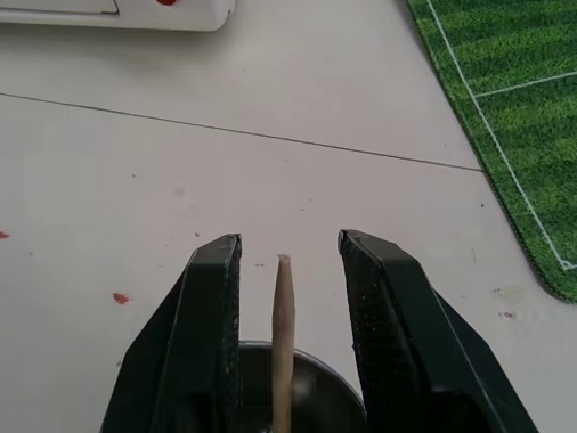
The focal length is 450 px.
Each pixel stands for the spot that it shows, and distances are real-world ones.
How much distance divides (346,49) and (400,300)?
244 millimetres

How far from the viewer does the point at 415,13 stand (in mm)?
287

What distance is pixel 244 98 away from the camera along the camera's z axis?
26.2 centimetres

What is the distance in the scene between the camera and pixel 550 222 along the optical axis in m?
0.220

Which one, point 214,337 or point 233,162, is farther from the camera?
point 233,162

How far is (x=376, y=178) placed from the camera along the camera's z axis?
0.237m

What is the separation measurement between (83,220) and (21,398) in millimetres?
84

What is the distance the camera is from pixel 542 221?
220 millimetres

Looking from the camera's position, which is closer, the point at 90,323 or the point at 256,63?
the point at 90,323

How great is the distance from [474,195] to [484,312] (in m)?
0.061

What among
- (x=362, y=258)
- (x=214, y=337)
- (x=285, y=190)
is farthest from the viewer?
(x=285, y=190)

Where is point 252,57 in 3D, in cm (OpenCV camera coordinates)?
(-2.2, -9.9, 27.7)

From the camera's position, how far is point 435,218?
226mm

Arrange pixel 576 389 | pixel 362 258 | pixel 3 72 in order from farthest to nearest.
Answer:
1. pixel 3 72
2. pixel 576 389
3. pixel 362 258

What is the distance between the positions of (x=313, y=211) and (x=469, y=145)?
0.311 ft

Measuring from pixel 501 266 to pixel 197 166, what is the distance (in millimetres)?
157

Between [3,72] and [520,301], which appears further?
[3,72]

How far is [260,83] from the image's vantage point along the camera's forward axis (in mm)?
268

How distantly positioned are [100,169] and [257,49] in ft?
0.398

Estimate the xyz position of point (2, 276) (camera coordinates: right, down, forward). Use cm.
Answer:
(-13.3, 2.8, 20.5)

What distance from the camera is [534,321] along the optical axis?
0.658 ft

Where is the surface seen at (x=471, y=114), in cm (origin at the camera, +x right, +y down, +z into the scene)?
(10.1, -5.7, 25.3)

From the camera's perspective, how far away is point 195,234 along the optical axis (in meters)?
0.220
